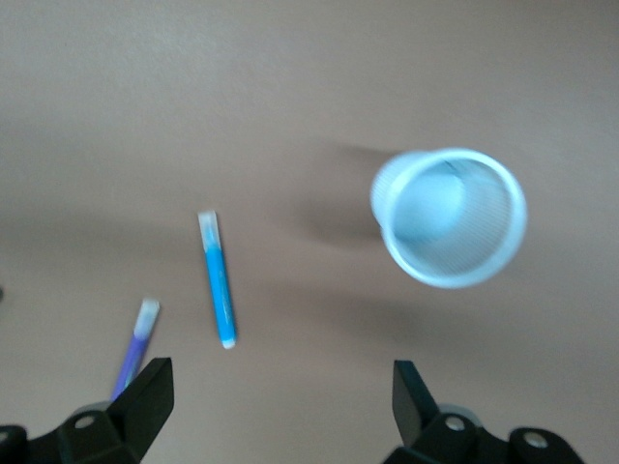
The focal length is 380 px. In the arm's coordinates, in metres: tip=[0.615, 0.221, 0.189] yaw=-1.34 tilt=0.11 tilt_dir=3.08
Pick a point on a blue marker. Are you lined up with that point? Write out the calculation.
Blue marker: at (216, 266)
Going straight down, the gripper lands at: (304, 251)
Gap right in the image ≈ -0.083 m
Gap up in the image ≈ -0.010 m
Image right, in the arm's axes = (cos(yaw), sin(yaw)) = (cos(-1.34), sin(-1.34)) = (0.229, -0.973)
Image up, in the arm's axes = (-sin(yaw), cos(yaw)) = (0.973, 0.229)
Move = gap right * image right + gap up * image up = -0.083 * (0.229, -0.973) + (-0.010) * (0.973, 0.229) = (-0.029, 0.078) m
Goal = tip + move = (0.615, 0.221) + (-0.029, 0.078) = (0.586, 0.299) m
Distance to move = sqrt((-0.029)^2 + 0.078^2) = 0.083 m
Lined up (within 0.02 m)? 0.083 >= 0.02, so no
